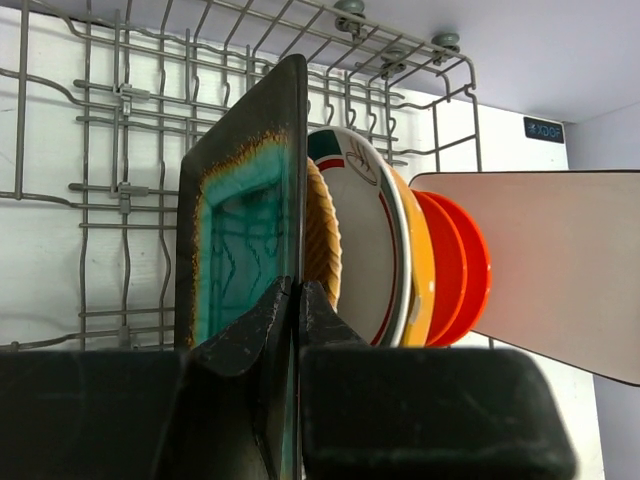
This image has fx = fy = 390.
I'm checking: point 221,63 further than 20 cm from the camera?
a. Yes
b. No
a
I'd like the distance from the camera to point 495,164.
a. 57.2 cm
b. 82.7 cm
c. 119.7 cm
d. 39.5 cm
a
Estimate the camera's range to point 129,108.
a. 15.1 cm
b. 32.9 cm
b
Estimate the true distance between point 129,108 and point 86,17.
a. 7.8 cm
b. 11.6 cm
a
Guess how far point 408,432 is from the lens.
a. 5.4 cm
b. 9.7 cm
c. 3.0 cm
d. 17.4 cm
c
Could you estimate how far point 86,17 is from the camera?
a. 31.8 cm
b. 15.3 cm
a
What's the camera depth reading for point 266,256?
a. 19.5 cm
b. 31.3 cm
a
